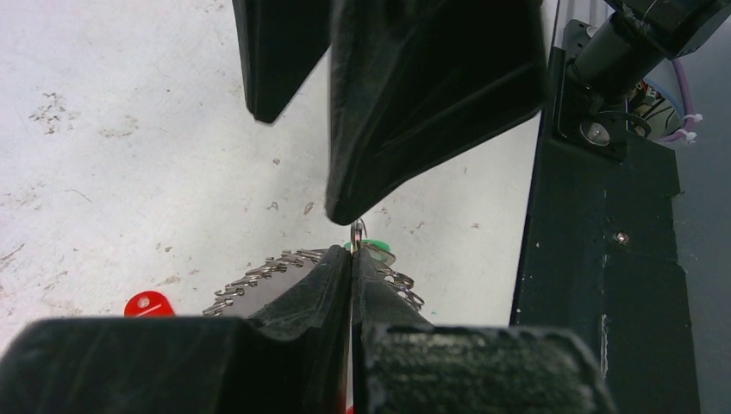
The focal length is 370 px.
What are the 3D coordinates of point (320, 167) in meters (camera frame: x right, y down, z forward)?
(-0.032, -0.033, 0.280)

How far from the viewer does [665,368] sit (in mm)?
253

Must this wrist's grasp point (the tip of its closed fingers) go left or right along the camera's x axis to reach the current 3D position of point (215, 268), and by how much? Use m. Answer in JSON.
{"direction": "left", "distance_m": 0.086}

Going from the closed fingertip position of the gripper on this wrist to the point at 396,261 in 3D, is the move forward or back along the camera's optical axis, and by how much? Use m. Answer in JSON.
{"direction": "forward", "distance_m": 0.106}

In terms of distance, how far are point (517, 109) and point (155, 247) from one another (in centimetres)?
21.8

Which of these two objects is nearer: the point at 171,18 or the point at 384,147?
the point at 384,147

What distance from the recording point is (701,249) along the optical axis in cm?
31.0

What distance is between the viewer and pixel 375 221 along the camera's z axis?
267 millimetres

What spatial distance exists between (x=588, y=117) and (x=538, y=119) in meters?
0.052

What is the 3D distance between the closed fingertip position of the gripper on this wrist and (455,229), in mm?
147

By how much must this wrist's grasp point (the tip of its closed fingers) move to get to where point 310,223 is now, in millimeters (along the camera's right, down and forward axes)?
(-31, -9, 108)

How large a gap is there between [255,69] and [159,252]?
0.471 ft

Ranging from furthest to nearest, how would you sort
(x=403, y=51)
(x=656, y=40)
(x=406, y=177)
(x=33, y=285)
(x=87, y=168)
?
(x=656, y=40) → (x=87, y=168) → (x=33, y=285) → (x=406, y=177) → (x=403, y=51)

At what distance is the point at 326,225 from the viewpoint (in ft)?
0.849

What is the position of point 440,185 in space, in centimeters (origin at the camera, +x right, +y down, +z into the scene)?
(6.1, -2.1, 29.4)

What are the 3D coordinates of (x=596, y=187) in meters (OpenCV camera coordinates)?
(0.202, -0.021, 0.322)

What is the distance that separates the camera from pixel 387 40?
0.260ft

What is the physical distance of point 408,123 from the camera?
0.353 feet

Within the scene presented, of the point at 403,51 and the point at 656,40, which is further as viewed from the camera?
the point at 656,40

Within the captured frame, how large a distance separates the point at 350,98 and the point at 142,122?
237 millimetres

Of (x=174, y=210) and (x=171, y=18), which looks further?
(x=171, y=18)

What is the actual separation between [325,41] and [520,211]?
21.1 cm

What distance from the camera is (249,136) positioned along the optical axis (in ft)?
0.923

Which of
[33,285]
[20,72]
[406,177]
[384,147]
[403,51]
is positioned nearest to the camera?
[403,51]

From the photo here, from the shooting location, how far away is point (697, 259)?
0.304 m

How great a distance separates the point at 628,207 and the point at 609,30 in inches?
6.39

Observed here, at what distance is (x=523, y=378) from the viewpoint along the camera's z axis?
0.030 meters
